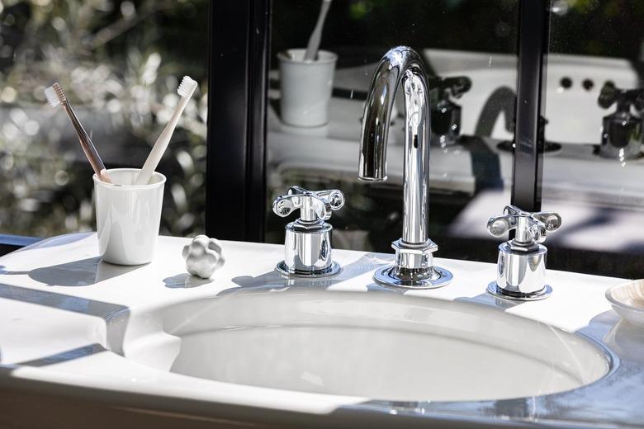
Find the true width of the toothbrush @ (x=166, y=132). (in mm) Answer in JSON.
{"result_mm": 11}
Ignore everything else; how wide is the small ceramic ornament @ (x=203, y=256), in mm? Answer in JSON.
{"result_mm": 43}
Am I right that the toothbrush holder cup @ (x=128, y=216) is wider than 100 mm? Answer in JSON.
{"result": false}
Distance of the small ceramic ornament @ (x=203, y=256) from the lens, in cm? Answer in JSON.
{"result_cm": 147}
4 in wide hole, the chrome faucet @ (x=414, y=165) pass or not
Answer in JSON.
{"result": true}
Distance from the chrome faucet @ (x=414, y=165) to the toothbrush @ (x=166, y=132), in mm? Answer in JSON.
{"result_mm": 266}
